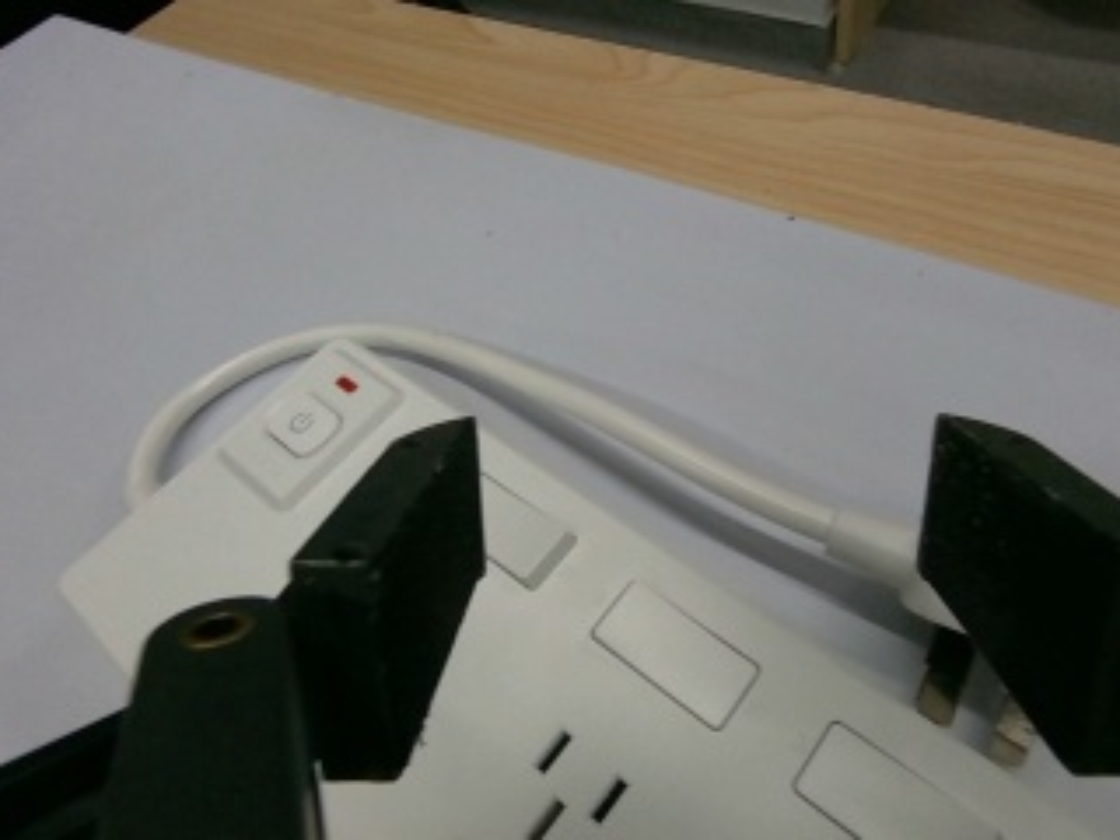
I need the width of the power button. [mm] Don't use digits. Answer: thirteen millimetres
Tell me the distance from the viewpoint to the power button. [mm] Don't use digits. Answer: one hundred seventy-eight millimetres
